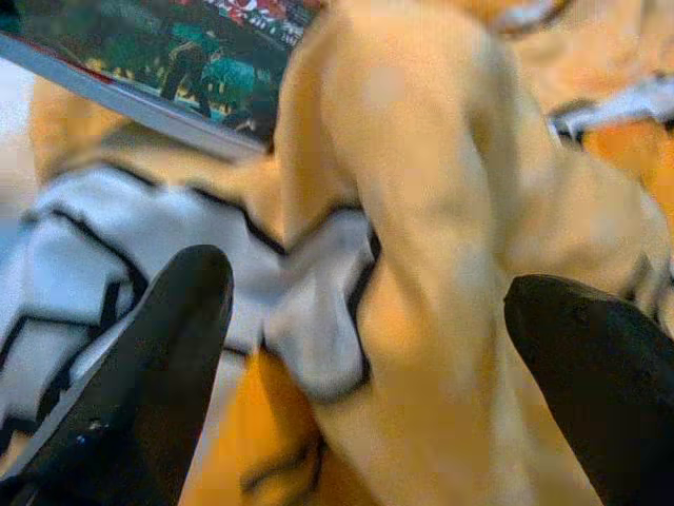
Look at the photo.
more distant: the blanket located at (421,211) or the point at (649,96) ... The point at (649,96).
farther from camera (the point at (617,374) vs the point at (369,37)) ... The point at (369,37).
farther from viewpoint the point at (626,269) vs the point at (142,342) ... The point at (626,269).
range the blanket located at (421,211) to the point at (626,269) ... 92 mm.
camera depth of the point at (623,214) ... 150 mm.
